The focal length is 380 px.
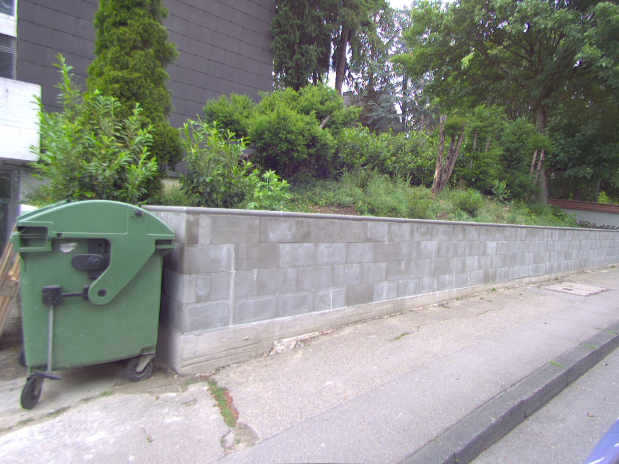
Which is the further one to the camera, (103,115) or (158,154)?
(158,154)

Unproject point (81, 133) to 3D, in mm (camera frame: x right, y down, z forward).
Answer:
(-2597, -1087, 4467)

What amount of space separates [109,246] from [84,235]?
19 centimetres

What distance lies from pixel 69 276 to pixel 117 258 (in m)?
0.33

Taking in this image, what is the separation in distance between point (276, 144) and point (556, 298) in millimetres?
5443

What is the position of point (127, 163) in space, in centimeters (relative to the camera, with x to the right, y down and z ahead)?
(-211, -77, 451)

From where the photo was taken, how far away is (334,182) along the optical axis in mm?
8569

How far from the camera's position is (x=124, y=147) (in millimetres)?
4451

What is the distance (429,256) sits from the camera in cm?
563

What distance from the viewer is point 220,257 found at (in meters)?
3.55

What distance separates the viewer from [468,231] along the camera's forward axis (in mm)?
6309

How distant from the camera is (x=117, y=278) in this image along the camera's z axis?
2.93 meters

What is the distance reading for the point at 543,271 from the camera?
847 cm

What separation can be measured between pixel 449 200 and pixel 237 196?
655 centimetres

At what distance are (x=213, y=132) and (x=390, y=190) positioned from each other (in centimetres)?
452

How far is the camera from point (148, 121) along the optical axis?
194 inches

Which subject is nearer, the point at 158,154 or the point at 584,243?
the point at 158,154

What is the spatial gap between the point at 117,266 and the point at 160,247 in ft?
1.20

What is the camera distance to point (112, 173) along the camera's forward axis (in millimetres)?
4220

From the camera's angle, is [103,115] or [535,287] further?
[535,287]

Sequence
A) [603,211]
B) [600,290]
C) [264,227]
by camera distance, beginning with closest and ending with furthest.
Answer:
[264,227], [600,290], [603,211]

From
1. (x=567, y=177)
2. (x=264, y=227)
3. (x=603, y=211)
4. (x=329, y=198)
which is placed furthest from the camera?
(x=603, y=211)

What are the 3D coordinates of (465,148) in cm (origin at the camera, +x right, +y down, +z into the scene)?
(498, -256, 1206)
